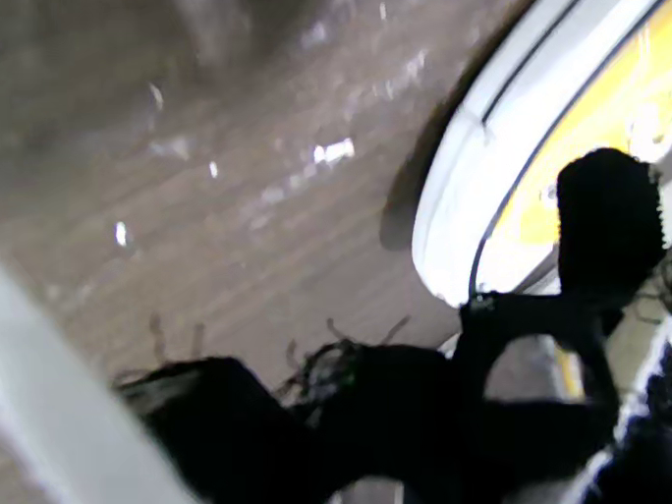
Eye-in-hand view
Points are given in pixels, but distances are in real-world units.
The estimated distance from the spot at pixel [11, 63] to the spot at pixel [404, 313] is 26 centimetres.
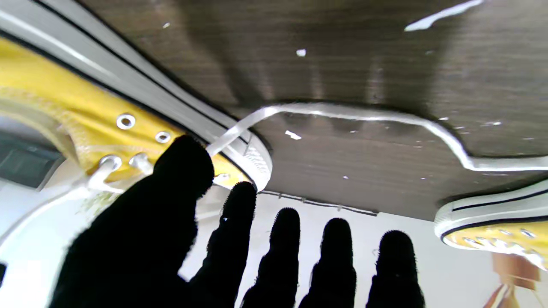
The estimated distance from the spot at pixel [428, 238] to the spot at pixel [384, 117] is 39 centimetres.
